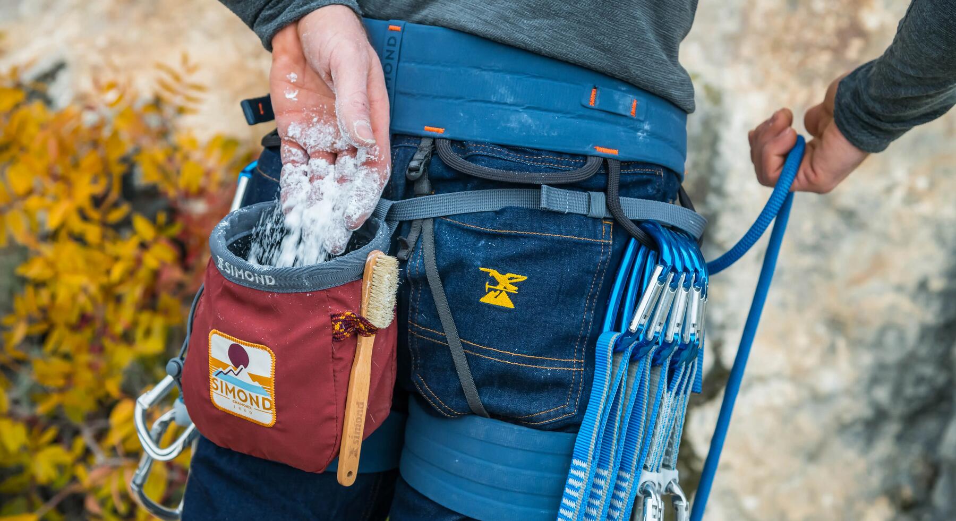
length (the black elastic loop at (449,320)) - 0.155 m
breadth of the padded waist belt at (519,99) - 0.075 m
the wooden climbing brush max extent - 0.172 m
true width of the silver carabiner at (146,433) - 0.067 m
